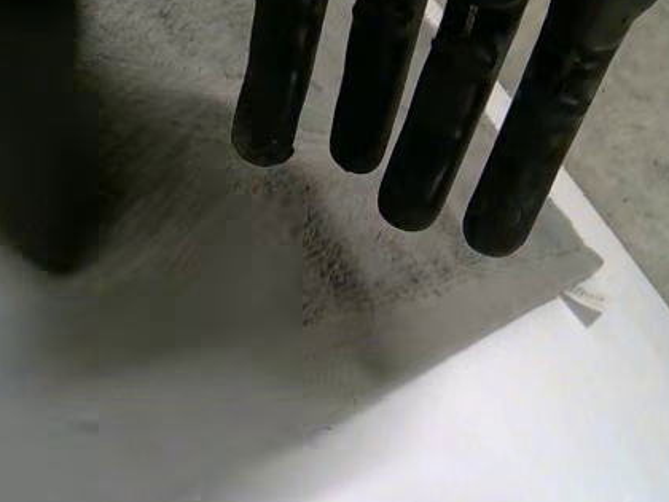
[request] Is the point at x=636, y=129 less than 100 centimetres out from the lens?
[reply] yes
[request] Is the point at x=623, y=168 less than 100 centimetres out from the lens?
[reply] yes
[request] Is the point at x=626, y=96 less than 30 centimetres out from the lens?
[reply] no
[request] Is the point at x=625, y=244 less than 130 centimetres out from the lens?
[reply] yes
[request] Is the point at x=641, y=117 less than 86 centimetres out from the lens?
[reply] yes
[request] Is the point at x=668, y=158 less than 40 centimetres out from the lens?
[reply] no
